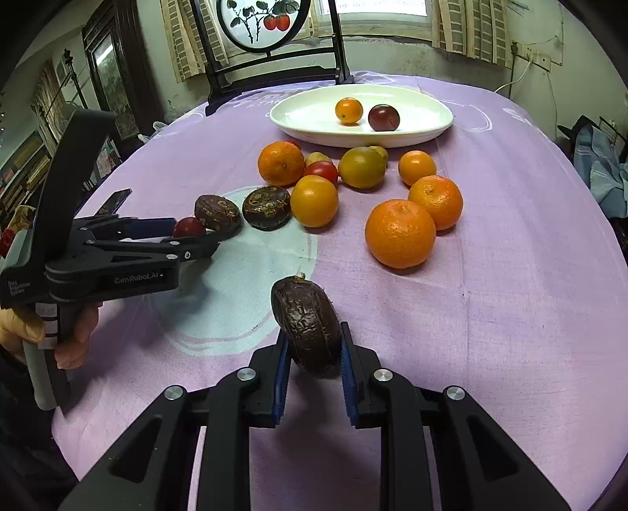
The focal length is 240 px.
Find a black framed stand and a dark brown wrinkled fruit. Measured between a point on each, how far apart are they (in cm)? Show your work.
Black framed stand: pixel (223, 89), depth ≈ 49.4 cm
Dark brown wrinkled fruit: pixel (304, 311), depth ≈ 9.3 cm
Offset in the image plane ≈ 56.1 cm
Depth offset = 49.4 - 9.3 = 40.1 cm
Distance = sqrt(offset in the image plane^2 + depth offset^2) = sqrt(56.1^2 + 40.1^2) = 69.0 cm
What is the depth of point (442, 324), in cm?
12.6
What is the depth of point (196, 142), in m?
0.359
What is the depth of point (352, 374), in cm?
7.8
